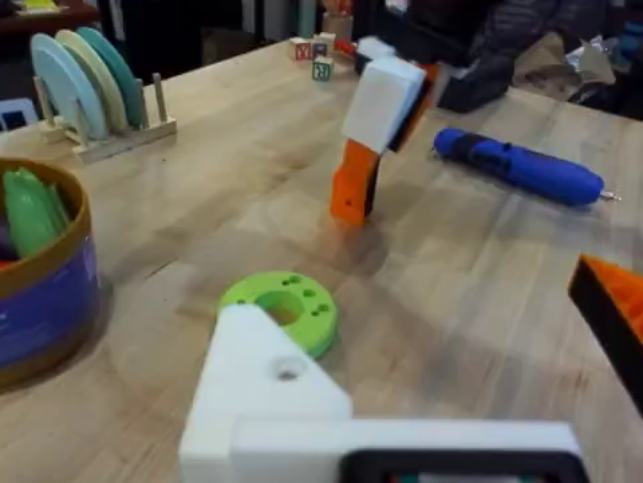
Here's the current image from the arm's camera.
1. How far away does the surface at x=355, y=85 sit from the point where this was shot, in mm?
It's about 824 millimeters away.
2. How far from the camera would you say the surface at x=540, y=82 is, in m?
Around 1.453 meters.
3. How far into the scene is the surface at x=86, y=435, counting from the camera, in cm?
29.7 centimeters or so.
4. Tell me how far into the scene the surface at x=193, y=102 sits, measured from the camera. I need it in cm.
Around 70.8 centimeters.
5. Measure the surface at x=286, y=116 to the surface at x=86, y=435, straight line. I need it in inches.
About 19.8 inches apart.
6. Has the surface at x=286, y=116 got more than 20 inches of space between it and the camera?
yes
